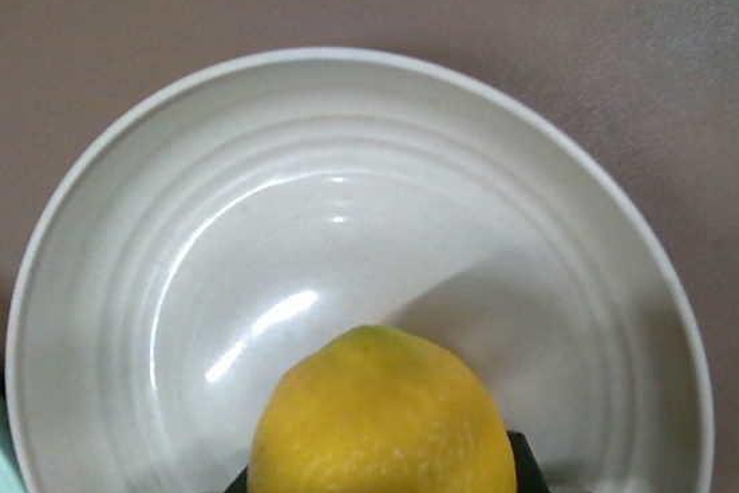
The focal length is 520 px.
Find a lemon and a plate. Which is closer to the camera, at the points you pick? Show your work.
Lemon: at (382, 469), depth ≈ 9.9 cm
Plate: at (335, 208), depth ≈ 14.8 cm
Depths: 9.9 < 14.8
Answer: lemon
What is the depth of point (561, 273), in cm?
13.5
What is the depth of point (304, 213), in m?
0.150
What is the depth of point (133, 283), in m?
0.159
